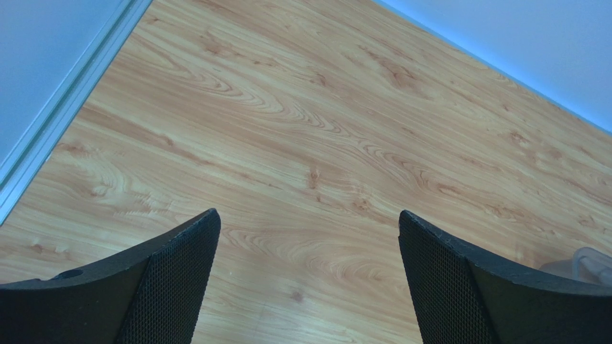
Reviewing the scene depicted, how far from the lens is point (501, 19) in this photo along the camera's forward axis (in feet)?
2.019

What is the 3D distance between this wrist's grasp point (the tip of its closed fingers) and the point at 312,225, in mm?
311

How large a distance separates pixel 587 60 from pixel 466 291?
0.830 m

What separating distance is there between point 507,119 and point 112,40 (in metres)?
0.755

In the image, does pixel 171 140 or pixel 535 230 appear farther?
pixel 535 230

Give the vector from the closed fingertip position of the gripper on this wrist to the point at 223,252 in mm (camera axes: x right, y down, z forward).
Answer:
(-112, 82, 254)

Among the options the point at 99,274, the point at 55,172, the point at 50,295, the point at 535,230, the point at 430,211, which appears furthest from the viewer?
the point at 535,230

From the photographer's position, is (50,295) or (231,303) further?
(231,303)

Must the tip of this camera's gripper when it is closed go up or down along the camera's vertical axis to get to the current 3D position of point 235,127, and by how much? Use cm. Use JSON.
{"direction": "up", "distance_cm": 8.9}

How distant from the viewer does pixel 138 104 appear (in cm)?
41.9

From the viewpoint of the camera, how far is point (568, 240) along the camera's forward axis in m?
0.634

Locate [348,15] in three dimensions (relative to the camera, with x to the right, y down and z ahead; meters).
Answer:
(0.075, -0.312, 0.601)

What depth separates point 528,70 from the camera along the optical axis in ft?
2.319

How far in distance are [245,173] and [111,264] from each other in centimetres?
36.5

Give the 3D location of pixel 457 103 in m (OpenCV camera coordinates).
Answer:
(0.302, -0.146, 0.634)

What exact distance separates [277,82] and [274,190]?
18.1 cm

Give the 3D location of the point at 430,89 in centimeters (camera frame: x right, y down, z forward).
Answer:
(24.1, -17.2, 61.9)

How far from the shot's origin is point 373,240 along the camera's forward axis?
0.482 meters

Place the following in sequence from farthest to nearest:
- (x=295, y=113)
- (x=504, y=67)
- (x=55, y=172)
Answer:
(x=504, y=67) → (x=295, y=113) → (x=55, y=172)

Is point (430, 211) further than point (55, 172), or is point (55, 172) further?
point (430, 211)

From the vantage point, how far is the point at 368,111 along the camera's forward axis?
550 millimetres

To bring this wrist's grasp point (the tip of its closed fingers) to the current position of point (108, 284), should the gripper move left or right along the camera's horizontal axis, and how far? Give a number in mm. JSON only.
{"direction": "left", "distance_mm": 43}

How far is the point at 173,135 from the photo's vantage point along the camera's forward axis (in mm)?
423

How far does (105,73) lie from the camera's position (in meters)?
0.416

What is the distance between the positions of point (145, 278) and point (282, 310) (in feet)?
1.186

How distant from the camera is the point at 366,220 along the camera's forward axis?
488mm

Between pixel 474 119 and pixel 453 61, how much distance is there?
0.138m
